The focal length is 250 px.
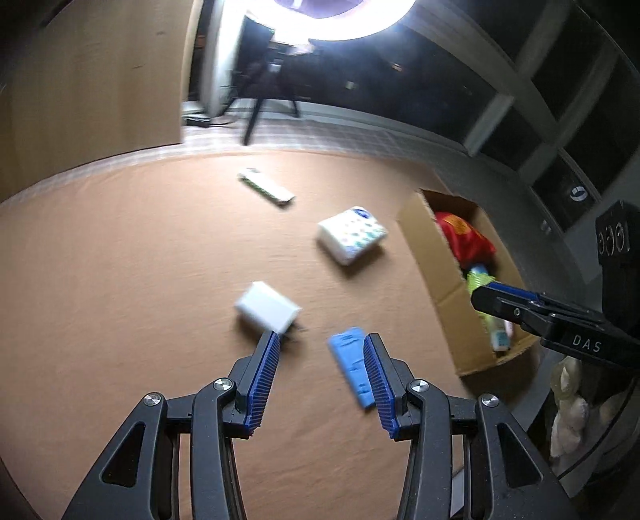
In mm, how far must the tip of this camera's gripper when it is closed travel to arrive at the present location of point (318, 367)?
103

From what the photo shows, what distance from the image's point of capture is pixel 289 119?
1.505 feet

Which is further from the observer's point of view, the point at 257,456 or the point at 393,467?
the point at 393,467

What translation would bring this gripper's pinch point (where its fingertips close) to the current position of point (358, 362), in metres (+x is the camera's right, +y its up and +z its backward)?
(0.036, -0.052, -0.095)

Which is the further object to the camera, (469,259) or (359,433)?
(469,259)

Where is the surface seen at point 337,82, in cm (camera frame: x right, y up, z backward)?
(3.9, 45.7, -46.1)

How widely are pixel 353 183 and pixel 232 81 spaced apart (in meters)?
0.31

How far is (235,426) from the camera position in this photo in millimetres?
64

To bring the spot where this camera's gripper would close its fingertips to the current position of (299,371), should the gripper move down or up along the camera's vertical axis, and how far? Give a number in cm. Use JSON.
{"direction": "down", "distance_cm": 5.4}

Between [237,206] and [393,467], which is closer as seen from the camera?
[393,467]

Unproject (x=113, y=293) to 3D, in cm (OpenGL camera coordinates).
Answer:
(-21.4, -2.1, -18.6)

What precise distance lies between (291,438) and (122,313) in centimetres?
19.7

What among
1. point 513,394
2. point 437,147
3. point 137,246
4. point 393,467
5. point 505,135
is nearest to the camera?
point 393,467

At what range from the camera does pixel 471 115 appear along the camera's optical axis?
628 millimetres

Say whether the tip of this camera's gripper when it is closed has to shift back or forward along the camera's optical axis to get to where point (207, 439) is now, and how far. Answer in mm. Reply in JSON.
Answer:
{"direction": "back", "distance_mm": 79}

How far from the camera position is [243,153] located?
346mm

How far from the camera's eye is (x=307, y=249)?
28.5cm

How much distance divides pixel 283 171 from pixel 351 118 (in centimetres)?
33.1

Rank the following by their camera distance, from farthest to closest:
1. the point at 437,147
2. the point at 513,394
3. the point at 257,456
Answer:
the point at 437,147 > the point at 513,394 > the point at 257,456

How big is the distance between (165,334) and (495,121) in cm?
108.9

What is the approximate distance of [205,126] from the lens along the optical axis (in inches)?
14.52

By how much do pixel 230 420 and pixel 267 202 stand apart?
0.918 feet

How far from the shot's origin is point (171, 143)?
320 millimetres

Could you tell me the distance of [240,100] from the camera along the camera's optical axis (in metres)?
0.41

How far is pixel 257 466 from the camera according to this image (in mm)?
154

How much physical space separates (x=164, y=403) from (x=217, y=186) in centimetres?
29.5

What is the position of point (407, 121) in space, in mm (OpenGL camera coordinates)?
(266, 465, -618)
